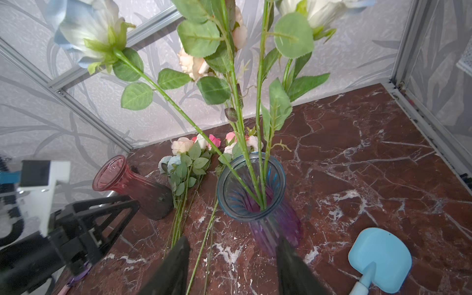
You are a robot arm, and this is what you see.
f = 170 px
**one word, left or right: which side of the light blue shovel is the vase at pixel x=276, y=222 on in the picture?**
Left.

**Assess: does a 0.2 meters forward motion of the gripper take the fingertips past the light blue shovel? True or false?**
True.

